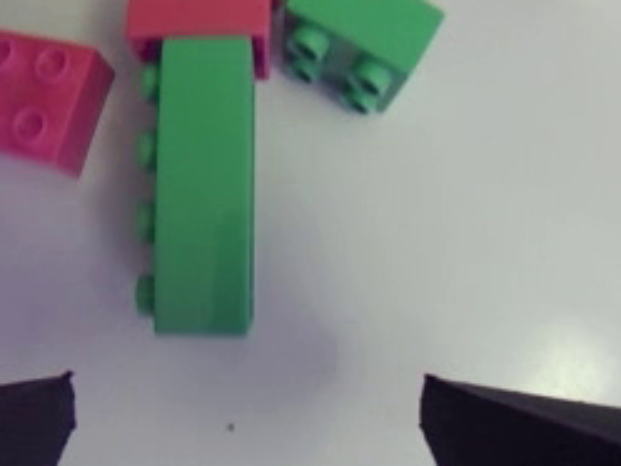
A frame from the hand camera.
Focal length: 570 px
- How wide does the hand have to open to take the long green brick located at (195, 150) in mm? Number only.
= 19
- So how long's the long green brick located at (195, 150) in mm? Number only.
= 61
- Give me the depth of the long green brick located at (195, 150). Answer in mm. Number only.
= 113
